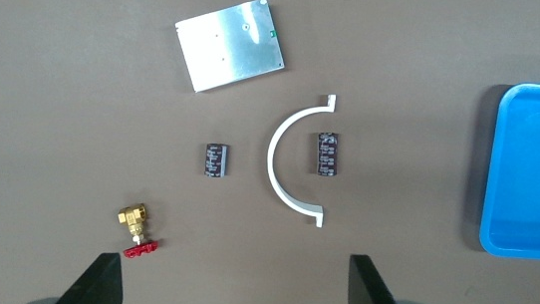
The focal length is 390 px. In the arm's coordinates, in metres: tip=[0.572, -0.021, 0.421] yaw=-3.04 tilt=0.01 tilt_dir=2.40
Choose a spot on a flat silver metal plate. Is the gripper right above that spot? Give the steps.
Flat silver metal plate: at (231, 45)
Going straight down, the gripper lands at: (251, 144)
Error right in the picture ≈ -0.024 m
Error up in the picture ≈ 0.143 m
Picture right, in the arm's axes = (cos(yaw), sin(yaw)) = (cos(-3.04), sin(-3.04)) = (-0.995, -0.101)
Picture up, in the arm's axes = (-sin(yaw), cos(yaw)) = (0.101, -0.995)
Move = error right × picture right + error up × picture up = -0.024 × (-0.995, -0.101) + 0.143 × (0.101, -0.995) = (0.038, -0.140) m
New position = tip + move = (0.572, -0.021) + (0.038, -0.140) = (0.610, -0.161) m
Distance to move = √(0.038² + (-0.140)²) = 0.145 m
Lined up (within 0.02 m)? 0.145 ≥ 0.02, so no
